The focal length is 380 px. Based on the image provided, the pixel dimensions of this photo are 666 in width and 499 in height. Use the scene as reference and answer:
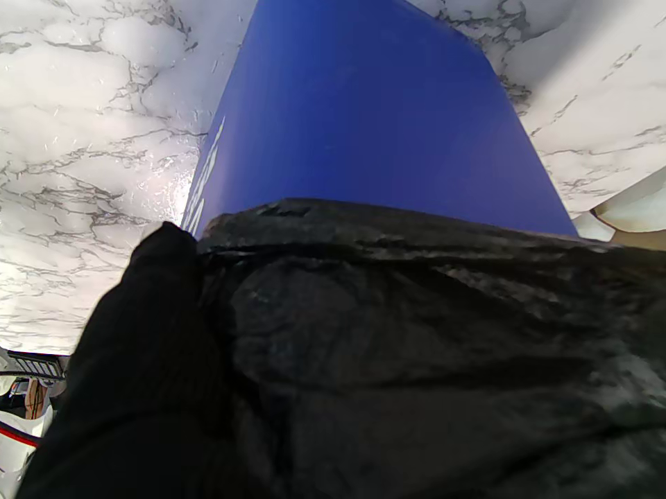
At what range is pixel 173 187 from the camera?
34.1 centimetres

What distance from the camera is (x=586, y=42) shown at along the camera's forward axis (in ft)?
0.854

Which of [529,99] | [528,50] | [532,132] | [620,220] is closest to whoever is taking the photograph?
[528,50]

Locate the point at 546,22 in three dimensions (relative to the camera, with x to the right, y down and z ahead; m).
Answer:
(0.125, -0.134, 0.246)

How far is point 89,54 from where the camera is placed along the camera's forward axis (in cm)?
22.8

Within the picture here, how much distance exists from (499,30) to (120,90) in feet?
0.815

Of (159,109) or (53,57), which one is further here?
(159,109)

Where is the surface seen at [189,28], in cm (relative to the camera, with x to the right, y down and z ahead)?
(-8.6, -13.2, 22.3)

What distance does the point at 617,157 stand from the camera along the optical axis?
1.165 feet

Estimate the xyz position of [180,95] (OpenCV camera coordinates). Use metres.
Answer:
(-0.108, -0.109, 0.260)

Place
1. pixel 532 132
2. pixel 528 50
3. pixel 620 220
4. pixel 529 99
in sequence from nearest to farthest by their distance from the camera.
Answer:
pixel 528 50 < pixel 529 99 < pixel 532 132 < pixel 620 220

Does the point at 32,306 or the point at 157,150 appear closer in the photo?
the point at 157,150

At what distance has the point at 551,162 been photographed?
1.159 feet

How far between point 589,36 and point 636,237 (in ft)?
1.209

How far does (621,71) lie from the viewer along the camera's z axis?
0.281m

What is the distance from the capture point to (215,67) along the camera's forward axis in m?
0.246

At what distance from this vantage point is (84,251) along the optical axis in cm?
42.5

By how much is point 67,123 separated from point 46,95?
2.5 centimetres

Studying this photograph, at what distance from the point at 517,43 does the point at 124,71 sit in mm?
253

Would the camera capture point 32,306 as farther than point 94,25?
Yes

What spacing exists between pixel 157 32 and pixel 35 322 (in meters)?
0.644

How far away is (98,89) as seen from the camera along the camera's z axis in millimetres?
249

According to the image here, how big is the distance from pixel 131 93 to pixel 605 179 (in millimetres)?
410
